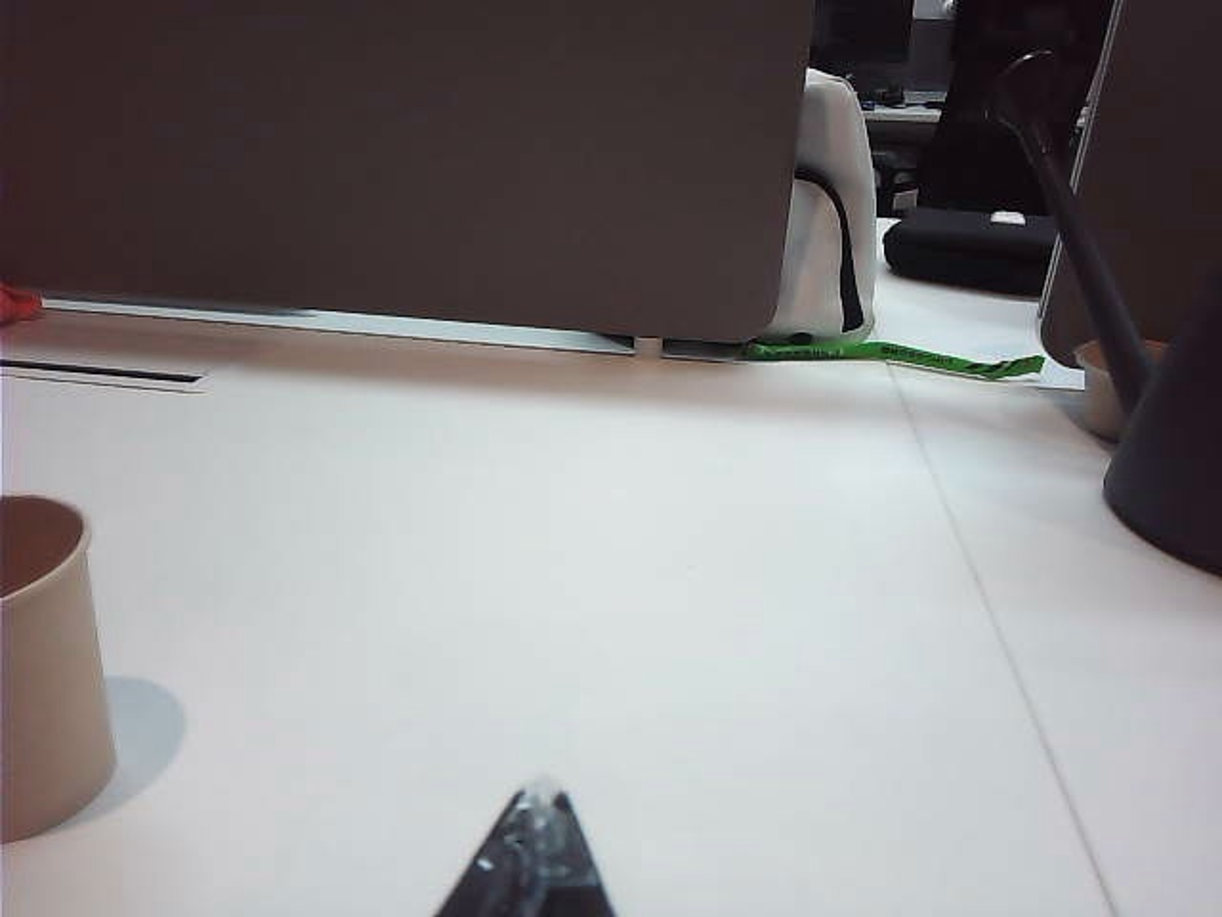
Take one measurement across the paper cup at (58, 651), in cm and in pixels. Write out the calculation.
Actual span ~ 10.6 cm
Edge pixels: (58, 501), (58, 824)
Span in pixels = 824 - 501 = 323 px
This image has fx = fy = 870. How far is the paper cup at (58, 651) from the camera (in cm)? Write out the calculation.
Distance from the camera = focal length * actual span / span in pixels = 870 * 10.6 / 323 = 28.6 cm
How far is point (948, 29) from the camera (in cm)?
365.4
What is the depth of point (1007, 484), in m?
0.54
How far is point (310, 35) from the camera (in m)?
0.64
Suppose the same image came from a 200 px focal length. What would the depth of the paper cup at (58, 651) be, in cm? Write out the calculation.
Distance from the camera = focal length * actual span / span in pixels = 200 * 10.6 / 323 = 6.6 cm
